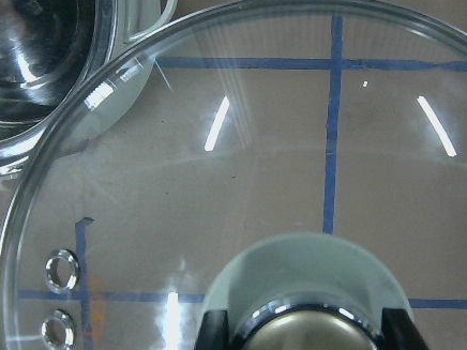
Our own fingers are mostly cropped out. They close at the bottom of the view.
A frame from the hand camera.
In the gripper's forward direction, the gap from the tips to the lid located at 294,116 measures 30.7 centimetres.
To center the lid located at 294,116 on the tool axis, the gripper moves 1.2 centimetres right and 6.3 centimetres up.
